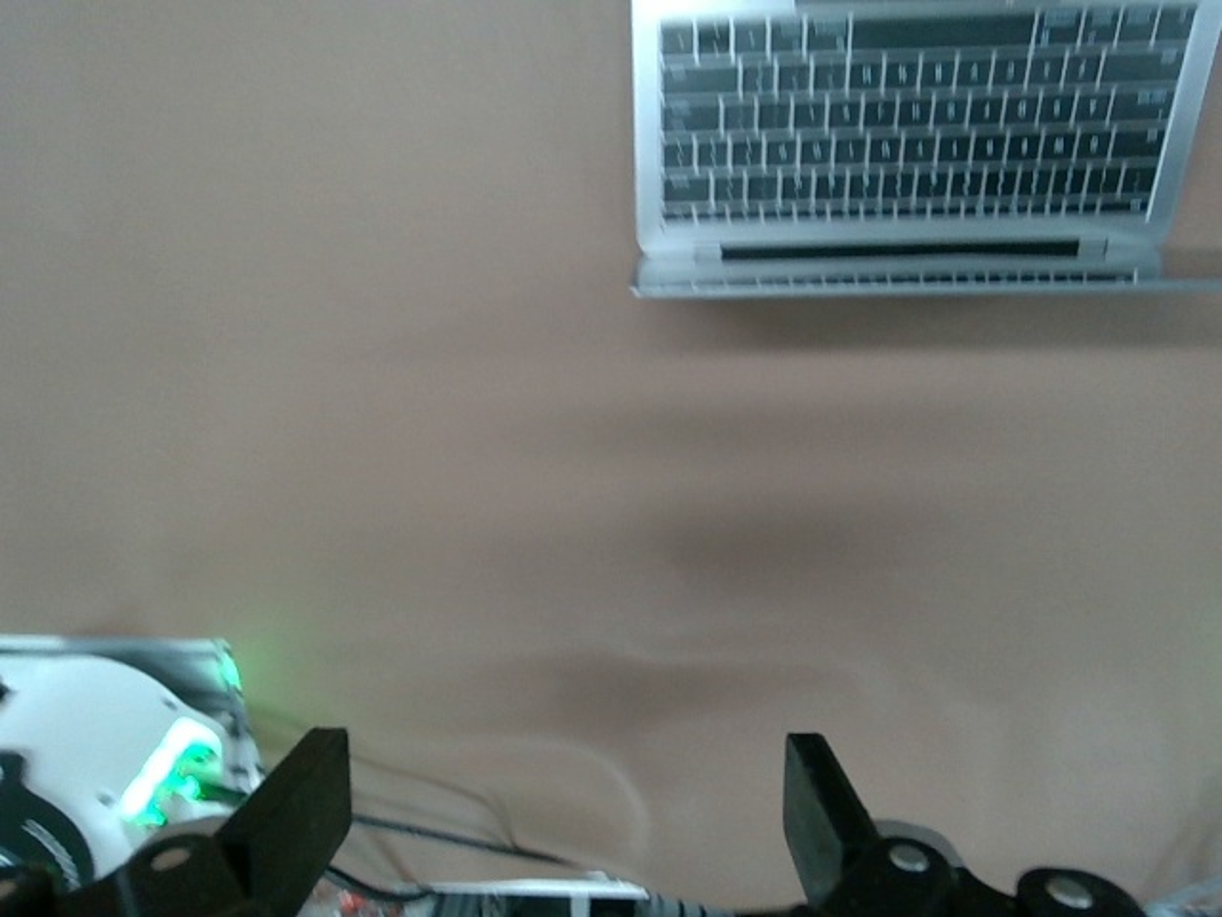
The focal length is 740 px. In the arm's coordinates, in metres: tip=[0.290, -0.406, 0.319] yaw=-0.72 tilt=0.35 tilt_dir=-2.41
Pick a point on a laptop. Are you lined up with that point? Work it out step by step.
Laptop: at (833, 148)
Spot straight below the gripper: (619, 348)
Offset right in the picture ~ 0.120 m
Offset up in the picture ~ 0.112 m
Picture right, in the arm's axes = (cos(yaw), sin(yaw)) = (cos(-0.72), sin(-0.72)) = (0.752, -0.659)
Picture up, in the arm's axes = (-sin(yaw), cos(yaw)) = (0.659, 0.752)
Move = offset right * picture right + offset up * picture up = 0.120 * (0.752, -0.659) + 0.112 * (0.659, 0.752) = (0.164, 0.005) m
Target = tip + move = (0.290, -0.406) + (0.164, 0.005) = (0.454, -0.401) m
Distance to move = sqrt(0.164**2 + 0.005**2) = 0.164 m
Lined up (within 0.02 m)? 0.164 >= 0.02, so no
